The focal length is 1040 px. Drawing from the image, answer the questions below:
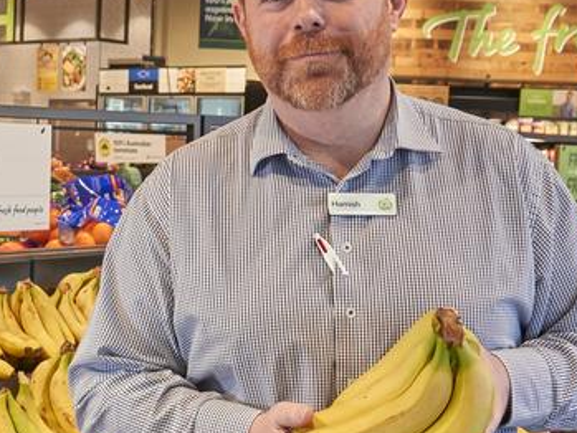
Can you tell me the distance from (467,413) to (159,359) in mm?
488

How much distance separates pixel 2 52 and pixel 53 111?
1272 centimetres

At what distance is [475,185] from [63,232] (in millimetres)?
2207

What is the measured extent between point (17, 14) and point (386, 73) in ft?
45.9

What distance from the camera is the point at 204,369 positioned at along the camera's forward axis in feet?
4.98

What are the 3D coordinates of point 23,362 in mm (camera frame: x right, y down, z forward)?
(-750, 415, 2924)

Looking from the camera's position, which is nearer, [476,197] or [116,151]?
[476,197]

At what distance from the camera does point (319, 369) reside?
147 cm

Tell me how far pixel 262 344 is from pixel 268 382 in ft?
0.18

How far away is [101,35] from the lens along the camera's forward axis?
1390cm

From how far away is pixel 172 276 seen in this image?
5.08 feet

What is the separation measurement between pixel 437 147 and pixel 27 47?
14.3 m

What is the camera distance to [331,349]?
1.47m

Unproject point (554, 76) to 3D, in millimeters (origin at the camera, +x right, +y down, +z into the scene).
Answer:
(3049, -1595, 12152)

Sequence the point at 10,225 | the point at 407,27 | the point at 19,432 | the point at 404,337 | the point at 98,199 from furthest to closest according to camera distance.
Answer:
the point at 407,27 > the point at 98,199 > the point at 10,225 > the point at 19,432 > the point at 404,337

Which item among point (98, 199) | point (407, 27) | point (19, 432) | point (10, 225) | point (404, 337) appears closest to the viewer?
point (404, 337)

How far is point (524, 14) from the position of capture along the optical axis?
1226 centimetres

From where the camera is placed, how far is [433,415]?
132 cm

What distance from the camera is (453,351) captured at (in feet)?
4.36

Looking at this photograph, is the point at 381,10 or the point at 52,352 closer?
the point at 381,10

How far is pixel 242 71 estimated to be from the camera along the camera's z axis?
474 inches

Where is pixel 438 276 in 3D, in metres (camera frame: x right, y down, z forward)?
(0.21, 0.09, 1.49)

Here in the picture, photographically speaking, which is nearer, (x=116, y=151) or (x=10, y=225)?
(x=10, y=225)
